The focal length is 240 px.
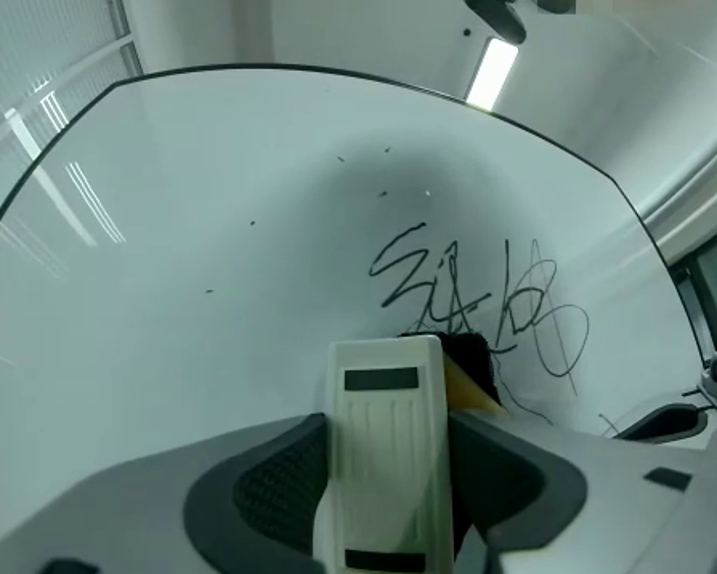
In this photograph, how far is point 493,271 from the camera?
0.606 ft

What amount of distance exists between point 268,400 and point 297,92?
383 mm

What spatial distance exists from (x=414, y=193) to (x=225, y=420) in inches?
8.77

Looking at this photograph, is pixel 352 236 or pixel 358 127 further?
pixel 358 127

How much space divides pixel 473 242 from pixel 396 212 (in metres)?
0.073

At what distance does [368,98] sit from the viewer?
318 mm

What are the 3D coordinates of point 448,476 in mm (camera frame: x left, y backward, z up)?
(-33, -71, -71)

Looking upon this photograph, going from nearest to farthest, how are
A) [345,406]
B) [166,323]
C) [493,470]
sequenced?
[493,470], [345,406], [166,323]

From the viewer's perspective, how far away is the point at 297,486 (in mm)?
63

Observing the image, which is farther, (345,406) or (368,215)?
(368,215)

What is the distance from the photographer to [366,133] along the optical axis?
25.6 centimetres

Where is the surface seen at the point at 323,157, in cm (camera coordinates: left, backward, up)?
(3.4, -21.6, 12.3)

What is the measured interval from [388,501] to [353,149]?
27.4cm

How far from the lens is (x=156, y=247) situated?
14.2 cm

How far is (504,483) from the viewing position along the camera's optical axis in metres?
0.049

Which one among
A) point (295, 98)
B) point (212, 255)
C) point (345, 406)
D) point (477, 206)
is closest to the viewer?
point (345, 406)

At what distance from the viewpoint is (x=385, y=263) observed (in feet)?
0.551

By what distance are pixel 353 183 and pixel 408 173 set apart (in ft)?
0.204

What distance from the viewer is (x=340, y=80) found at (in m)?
0.345

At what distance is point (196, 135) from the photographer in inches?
8.25

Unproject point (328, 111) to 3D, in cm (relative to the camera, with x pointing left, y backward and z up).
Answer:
(4.1, -27.2, 22.2)

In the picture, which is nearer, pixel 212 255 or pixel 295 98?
pixel 212 255

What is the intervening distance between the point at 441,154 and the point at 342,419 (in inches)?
11.72
